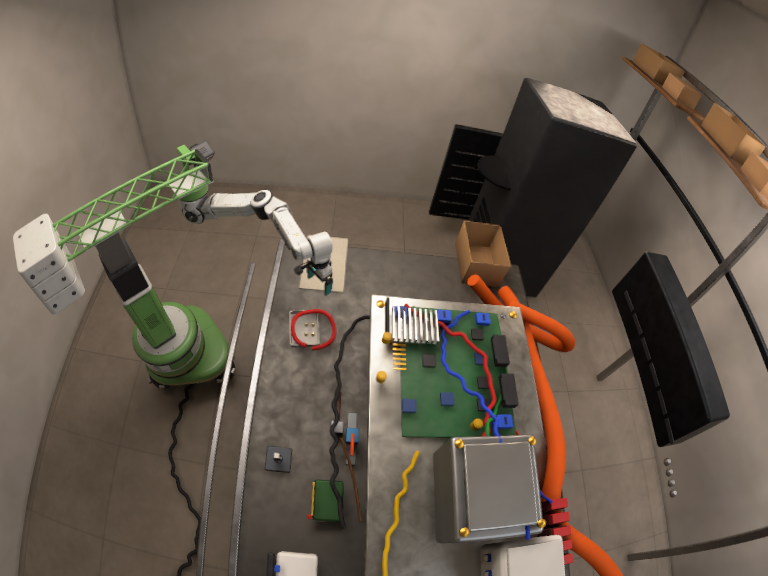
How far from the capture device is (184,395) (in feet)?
7.12

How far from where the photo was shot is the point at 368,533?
3.490ft

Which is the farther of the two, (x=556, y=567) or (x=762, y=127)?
(x=762, y=127)

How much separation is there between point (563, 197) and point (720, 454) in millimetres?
2015

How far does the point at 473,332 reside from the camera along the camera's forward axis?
153.1 cm

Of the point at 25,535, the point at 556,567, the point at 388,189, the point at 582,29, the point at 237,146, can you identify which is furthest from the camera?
the point at 388,189

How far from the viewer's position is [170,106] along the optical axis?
266.3cm

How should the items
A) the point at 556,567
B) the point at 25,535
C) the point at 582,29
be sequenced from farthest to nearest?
the point at 582,29, the point at 25,535, the point at 556,567

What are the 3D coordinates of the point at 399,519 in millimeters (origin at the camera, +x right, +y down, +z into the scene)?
(50, 743, 1104)

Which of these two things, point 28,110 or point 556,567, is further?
point 28,110

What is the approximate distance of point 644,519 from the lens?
2.01 m

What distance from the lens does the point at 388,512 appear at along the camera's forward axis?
1.11 m

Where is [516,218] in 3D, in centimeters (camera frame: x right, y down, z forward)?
(83.9, -44.0, 235.6)

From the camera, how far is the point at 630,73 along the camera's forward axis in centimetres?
235.9

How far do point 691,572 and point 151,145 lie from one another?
549.6cm

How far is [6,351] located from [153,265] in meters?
1.38

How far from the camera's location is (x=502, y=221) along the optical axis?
7.874 ft

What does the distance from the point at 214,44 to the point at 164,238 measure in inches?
62.86

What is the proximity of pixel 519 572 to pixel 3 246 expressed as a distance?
9.107 feet

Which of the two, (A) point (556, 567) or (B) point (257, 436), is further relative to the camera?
(B) point (257, 436)

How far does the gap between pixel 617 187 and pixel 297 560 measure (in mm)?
3730

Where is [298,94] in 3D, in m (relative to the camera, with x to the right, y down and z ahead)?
(-0.653, -1.477, 2.689)

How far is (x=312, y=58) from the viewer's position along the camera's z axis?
2453mm
